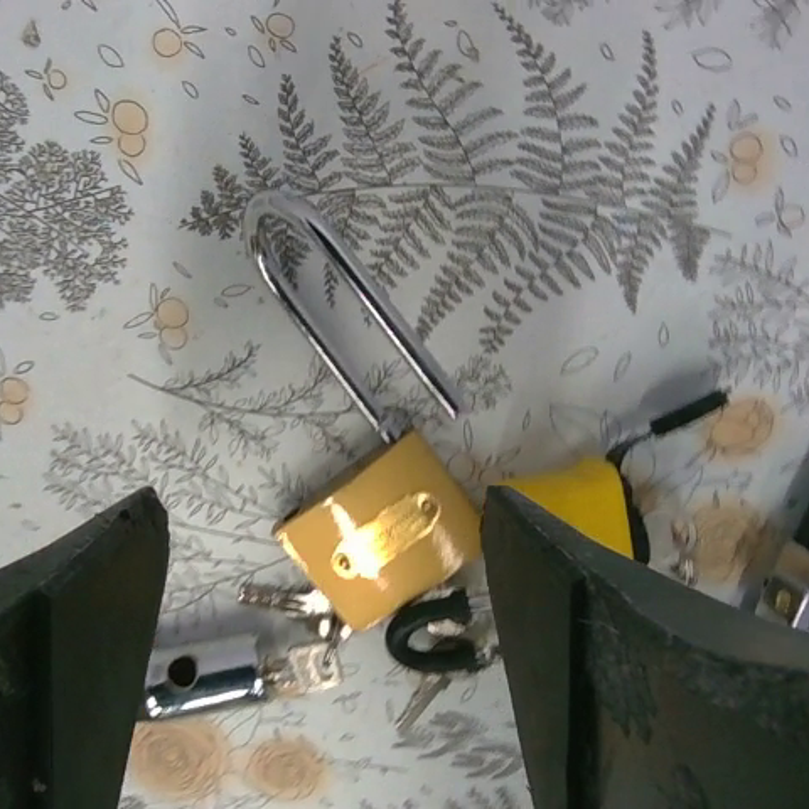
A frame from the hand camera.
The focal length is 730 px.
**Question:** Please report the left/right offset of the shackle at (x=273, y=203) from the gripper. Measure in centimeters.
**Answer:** left by 1.6

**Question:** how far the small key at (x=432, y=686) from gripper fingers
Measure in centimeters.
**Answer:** 13.8

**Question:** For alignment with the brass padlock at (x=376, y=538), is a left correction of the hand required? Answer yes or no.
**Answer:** no

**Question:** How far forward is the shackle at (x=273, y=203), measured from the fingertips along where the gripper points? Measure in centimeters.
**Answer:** 10.9

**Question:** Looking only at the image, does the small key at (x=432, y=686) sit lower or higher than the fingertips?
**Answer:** lower

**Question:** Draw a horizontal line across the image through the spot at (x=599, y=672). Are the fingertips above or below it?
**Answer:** above

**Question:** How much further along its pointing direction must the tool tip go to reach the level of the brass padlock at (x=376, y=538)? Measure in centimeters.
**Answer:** 3.4

